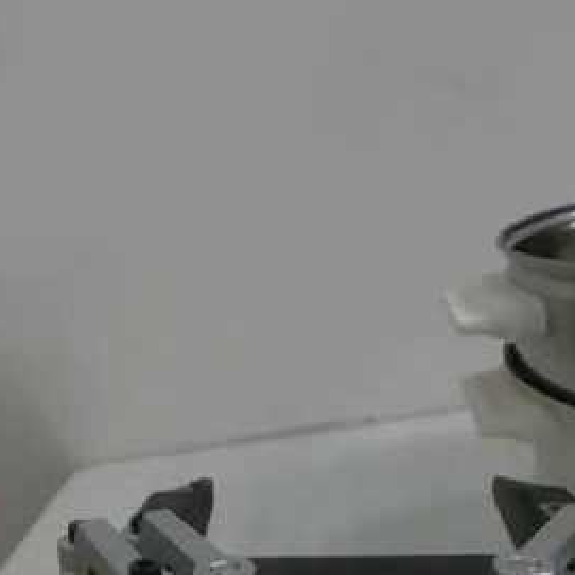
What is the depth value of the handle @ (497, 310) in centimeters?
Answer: 36.2 cm
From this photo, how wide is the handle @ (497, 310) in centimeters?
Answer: 5.2 cm
